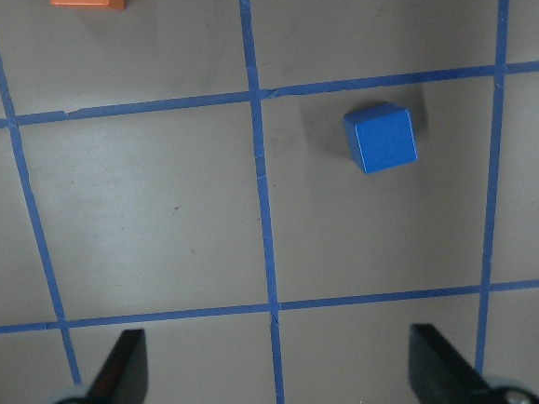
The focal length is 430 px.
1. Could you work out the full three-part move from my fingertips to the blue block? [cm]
10.9 cm to the right, then 7.1 cm up, then 23.2 cm forward.
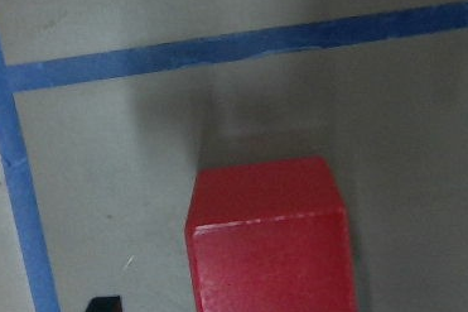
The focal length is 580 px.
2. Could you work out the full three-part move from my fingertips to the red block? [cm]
0.6 cm to the left, then 0.4 cm up, then 1.9 cm forward.
